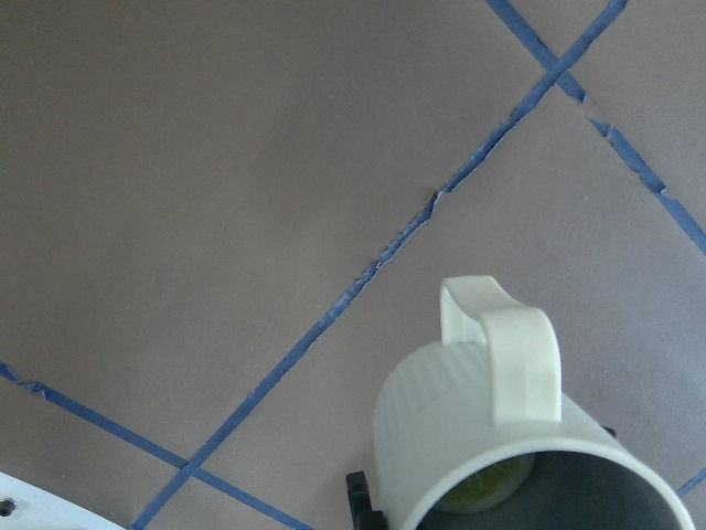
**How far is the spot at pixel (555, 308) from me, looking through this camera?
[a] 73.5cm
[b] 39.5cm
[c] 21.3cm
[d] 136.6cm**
[b]

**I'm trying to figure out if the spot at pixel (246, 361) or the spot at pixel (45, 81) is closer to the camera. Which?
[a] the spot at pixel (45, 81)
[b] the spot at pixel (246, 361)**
[a]

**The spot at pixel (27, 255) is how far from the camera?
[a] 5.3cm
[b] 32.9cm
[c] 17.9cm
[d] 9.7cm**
[b]

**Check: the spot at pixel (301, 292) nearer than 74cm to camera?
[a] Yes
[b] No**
[a]

